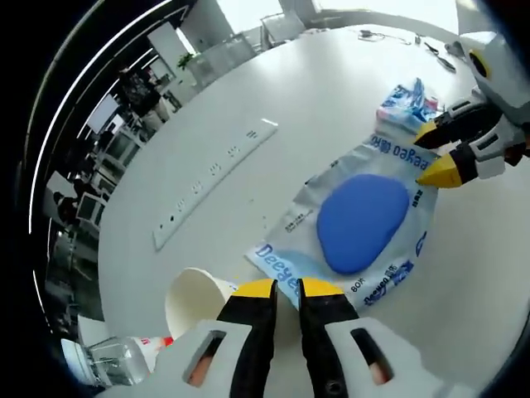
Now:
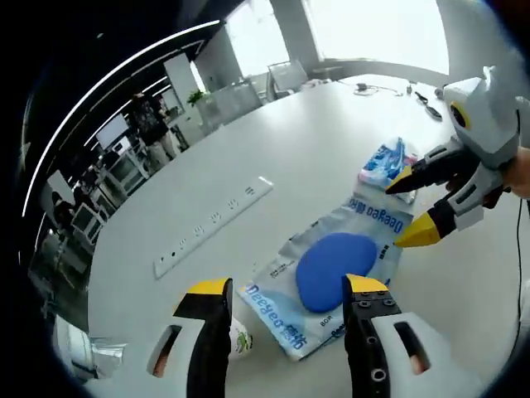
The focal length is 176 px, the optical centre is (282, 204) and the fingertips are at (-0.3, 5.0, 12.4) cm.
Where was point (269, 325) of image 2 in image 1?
[289, 294]
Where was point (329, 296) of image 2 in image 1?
[359, 253]
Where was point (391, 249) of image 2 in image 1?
[425, 195]
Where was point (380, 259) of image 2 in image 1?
[413, 207]
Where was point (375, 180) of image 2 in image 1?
[397, 118]
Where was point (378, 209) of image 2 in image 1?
[406, 148]
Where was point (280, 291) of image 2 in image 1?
[299, 249]
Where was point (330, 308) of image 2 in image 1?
[362, 267]
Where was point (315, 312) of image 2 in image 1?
[344, 273]
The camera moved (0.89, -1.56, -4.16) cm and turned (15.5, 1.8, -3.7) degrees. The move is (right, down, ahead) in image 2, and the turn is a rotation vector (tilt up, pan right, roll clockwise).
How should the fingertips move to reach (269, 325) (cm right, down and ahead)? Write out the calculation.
Match in image 1: (289, 294)
Lens distortion: too large to triangulate
Estimated depth ~ 14.4 cm
Right of the camera ~ -1.3 cm
Down from the camera ~ 11.9 cm
Offset = (right, down, depth) - fingertips = (-1.3, 11.9, 14.4) - (-0.3, 5.0, 12.4) = (-1.0, 6.9, 2.0) cm
Between the fingers? no
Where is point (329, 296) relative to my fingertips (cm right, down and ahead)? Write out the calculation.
Match in image 1: (359, 253)
Lens distortion: large, but it has little effect on this depth
Corrected for the turn = (359, 253) rotated by (-15.5, -1.8, 3.7) degrees = (356, 314)
Disparity in x = 356 - 329 = 27 px
Pixels from centre = 356 - 282 = 74 px
Depth = (focal length * move right - pixels from centre * move ahead) / disparity = (176 * 0.89 - 74 * (-4.16)) / 27 = (156.64 - (-307.84)) / 27 = 464.48 / 27 = 17.2 cm
Right of the camera ~ 5.2 cm
Down from the camera ~ 10.2 cm
Offset = (right, down, depth) - fingertips = (5.2, 10.2, 17.2) - (-0.3, 5.0, 12.4) = (5.5, 5.2, 4.8) cm
Between the fingers? no
